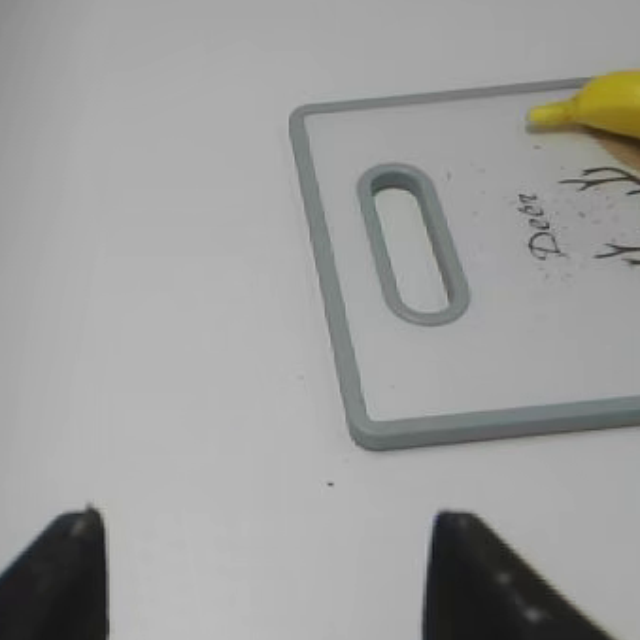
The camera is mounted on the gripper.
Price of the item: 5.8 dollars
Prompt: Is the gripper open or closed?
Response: The gripper is open, with its two fingers spread apart.

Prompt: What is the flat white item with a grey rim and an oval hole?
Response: A cutting board

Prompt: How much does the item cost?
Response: 5.8 dollars

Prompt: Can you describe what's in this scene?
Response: A white cutting board with a grey border and a handle hole lies on a white surface, with part of a yellow banana at its right side. The board has some dark branch-like drawings and a word printed on it. Two dark gripper fingers show at the bottom of the view.

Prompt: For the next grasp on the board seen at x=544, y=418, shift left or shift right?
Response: right

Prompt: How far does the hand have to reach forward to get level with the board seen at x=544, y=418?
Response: ~24.8 centimetres

